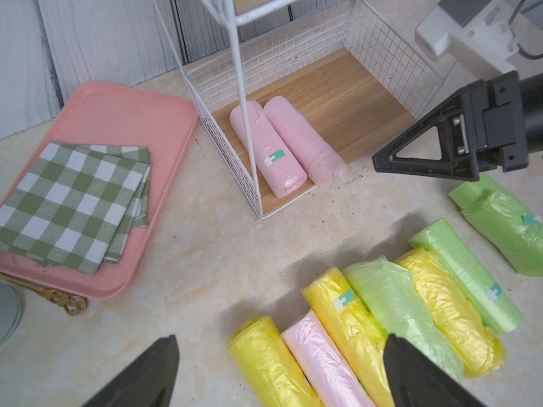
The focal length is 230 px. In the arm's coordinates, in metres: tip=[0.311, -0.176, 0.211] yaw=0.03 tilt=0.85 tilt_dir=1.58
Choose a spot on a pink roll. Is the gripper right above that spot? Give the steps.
Pink roll: pixel (319, 358)
Spot straight below the gripper: (272, 325)
Offset right in the picture: about 0.048 m
Offset up in the picture: about -0.028 m
Picture right, in the arm's axes = (cos(yaw), sin(yaw)) = (cos(0.03), sin(0.03)) = (1.000, 0.030)
Picture up, in the arm's axes = (-sin(yaw), cos(yaw)) = (-0.030, 1.000)
Move = offset right * picture right + offset up * picture up = 0.048 * (1.000, 0.030) + (-0.028) * (-0.030, 1.000) = (0.049, -0.027) m
New position = tip + move = (0.311, -0.176) + (0.049, -0.027) = (0.360, -0.203) m
Distance to move = sqrt(0.049^2 + (-0.027)^2) = 0.056 m
Lined up (within 0.02 m)? 0.056 >= 0.02, so no
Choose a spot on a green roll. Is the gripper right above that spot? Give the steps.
Green roll: pixel (437, 238)
Spot straight below the gripper: (272, 325)
Offset right in the picture: about 0.199 m
Offset up in the picture: about 0.089 m
Picture right, in the arm's axes = (cos(yaw), sin(yaw)) = (cos(0.03), sin(0.03)) = (1.000, 0.030)
Picture up, in the arm's axes = (-sin(yaw), cos(yaw)) = (-0.030, 1.000)
Move = offset right * picture right + offset up * picture up = 0.199 * (1.000, 0.030) + 0.089 * (-0.030, 1.000) = (0.196, 0.095) m
New position = tip + move = (0.311, -0.176) + (0.196, 0.095) = (0.507, -0.081) m
Distance to move = sqrt(0.196^2 + 0.095^2) = 0.218 m
Lined up (within 0.02 m)? 0.218 >= 0.02, so no
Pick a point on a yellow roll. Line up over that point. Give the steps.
Yellow roll: pixel (478, 345)
Spot straight below the gripper: (272, 325)
Offset right in the picture: about 0.211 m
Offset up in the picture: about -0.018 m
Picture right, in the arm's axes = (cos(yaw), sin(yaw)) = (cos(0.03), sin(0.03)) = (1.000, 0.030)
Picture up, in the arm's axes = (-sin(yaw), cos(yaw)) = (-0.030, 1.000)
Move = offset right * picture right + offset up * picture up = 0.211 * (1.000, 0.030) + (-0.018) * (-0.030, 1.000) = (0.212, -0.012) m
New position = tip + move = (0.311, -0.176) + (0.212, -0.012) = (0.523, -0.188) m
Distance to move = sqrt(0.212^2 + (-0.012)^2) = 0.212 m
Lined up before moving (within 0.02 m)? 0.212 >= 0.02, so no
